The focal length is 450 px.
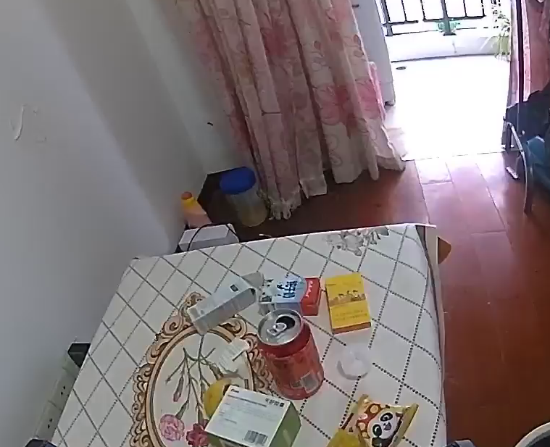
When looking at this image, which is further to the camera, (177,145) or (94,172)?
(177,145)

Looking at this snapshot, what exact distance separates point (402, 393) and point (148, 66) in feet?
4.700

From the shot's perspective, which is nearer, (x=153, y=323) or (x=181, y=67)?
(x=153, y=323)

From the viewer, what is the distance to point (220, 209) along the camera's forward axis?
1675mm

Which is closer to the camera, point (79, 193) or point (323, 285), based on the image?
point (323, 285)

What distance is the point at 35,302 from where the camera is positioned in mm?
865

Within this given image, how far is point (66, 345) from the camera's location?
36.59 inches

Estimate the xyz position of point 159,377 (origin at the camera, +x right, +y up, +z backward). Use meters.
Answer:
(-0.174, -0.227, -0.629)

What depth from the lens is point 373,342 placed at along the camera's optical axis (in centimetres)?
58.0

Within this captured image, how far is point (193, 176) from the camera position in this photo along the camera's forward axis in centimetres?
176.7

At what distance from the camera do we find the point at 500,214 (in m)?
1.350

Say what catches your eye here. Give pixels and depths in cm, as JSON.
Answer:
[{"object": "panda snack packet", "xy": [374, 431], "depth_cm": 42.8}, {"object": "soda can", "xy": [292, 355], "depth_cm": 48.6}, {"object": "green-and-white box", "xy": [254, 429], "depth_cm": 45.8}]

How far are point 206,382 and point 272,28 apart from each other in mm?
1105

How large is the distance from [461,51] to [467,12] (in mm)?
336

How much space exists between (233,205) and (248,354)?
101.7 centimetres

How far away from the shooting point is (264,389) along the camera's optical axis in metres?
0.566

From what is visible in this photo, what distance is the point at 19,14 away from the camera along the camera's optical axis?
907mm

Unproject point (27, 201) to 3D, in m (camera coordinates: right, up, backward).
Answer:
(-0.546, 0.070, -0.894)
